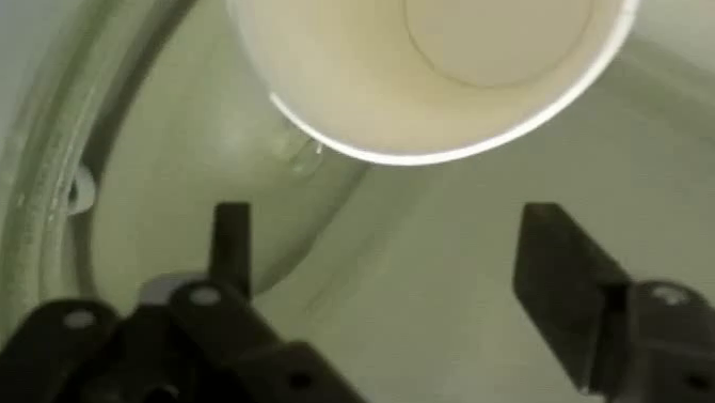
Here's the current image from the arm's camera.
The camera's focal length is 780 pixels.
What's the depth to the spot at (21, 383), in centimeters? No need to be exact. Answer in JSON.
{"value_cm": 10}

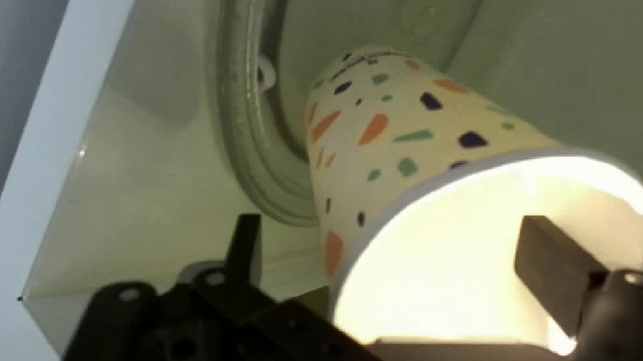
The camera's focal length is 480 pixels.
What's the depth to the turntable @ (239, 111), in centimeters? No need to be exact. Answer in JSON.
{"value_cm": 18}

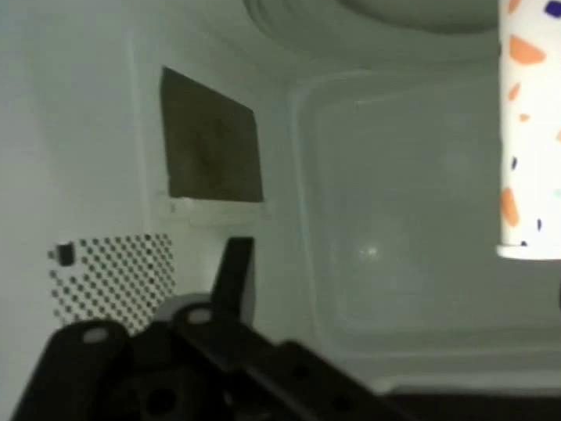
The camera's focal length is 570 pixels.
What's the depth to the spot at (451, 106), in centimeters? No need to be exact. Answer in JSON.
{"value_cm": 39}

